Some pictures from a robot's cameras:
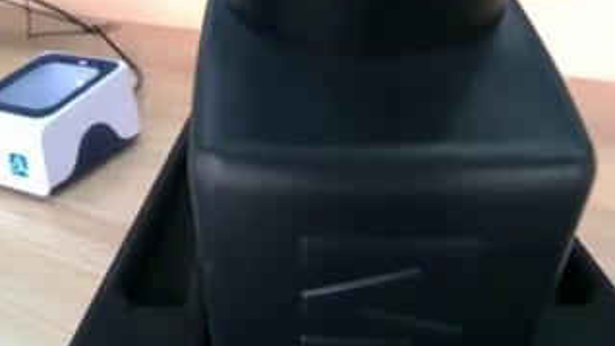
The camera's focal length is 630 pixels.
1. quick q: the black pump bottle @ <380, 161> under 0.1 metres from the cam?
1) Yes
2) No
1
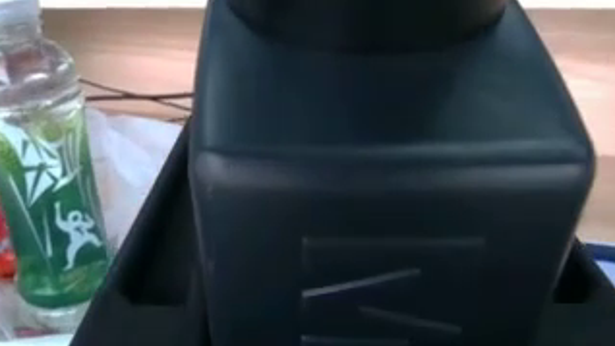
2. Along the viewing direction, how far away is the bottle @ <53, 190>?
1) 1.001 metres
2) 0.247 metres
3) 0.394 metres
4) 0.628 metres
3
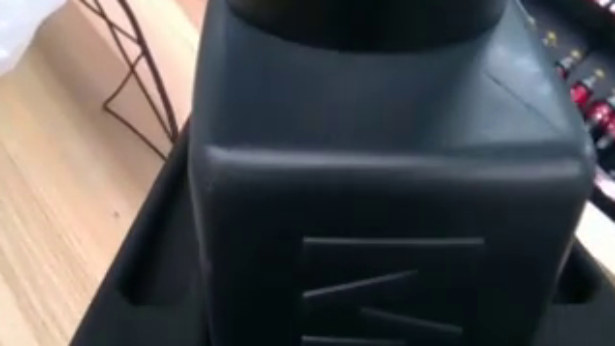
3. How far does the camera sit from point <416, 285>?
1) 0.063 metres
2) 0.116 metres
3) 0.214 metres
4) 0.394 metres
1
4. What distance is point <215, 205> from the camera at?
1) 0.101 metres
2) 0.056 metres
2
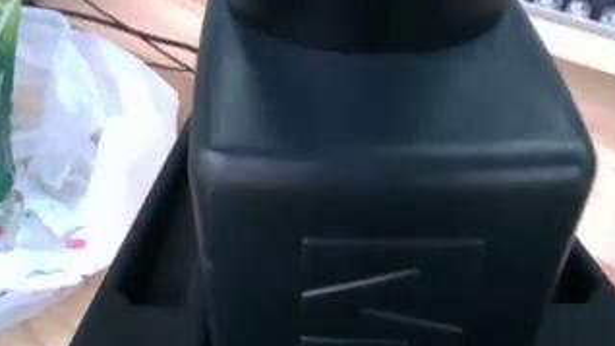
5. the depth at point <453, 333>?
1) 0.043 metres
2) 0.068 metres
2
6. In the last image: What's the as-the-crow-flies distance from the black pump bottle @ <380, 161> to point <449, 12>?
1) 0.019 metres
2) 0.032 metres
1
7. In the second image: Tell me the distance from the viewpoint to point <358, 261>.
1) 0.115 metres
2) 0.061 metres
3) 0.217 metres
2
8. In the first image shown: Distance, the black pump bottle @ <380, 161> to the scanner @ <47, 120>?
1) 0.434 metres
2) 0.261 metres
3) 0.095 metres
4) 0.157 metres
1
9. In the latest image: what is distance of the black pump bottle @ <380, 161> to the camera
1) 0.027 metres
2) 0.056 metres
2
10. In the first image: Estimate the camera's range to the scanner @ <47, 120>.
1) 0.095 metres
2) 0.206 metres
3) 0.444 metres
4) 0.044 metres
3
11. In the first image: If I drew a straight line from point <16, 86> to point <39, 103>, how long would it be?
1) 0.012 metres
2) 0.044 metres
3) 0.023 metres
2
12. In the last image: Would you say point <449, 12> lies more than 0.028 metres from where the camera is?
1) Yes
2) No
1
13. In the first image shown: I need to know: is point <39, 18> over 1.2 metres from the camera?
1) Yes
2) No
2
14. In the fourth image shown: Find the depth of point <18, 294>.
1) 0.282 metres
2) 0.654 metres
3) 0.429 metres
1
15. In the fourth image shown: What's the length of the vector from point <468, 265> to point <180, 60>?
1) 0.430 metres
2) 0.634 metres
2
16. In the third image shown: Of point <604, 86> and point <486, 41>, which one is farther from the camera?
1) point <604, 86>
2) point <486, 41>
1
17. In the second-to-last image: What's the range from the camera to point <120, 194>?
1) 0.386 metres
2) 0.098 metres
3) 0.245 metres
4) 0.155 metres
1
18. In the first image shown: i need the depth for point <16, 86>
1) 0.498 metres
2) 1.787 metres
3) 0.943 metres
1
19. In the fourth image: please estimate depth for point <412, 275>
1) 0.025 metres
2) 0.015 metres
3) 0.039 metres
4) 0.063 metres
4
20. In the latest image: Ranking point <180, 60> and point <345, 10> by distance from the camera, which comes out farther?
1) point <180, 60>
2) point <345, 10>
1
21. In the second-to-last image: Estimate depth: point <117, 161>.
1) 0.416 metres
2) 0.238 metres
1
